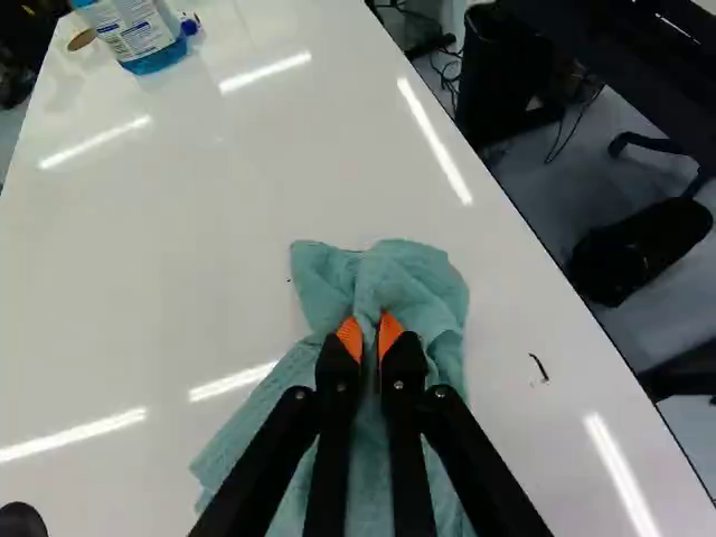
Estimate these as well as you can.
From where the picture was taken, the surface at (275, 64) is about 368 millimetres away.
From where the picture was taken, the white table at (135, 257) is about 275 millimetres away.
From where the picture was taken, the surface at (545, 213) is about 1080 millimetres away.
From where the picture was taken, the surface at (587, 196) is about 1080 millimetres away.
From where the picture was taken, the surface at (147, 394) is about 222 millimetres away.
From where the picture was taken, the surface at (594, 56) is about 500 millimetres away.
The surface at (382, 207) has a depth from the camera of 260 millimetres.
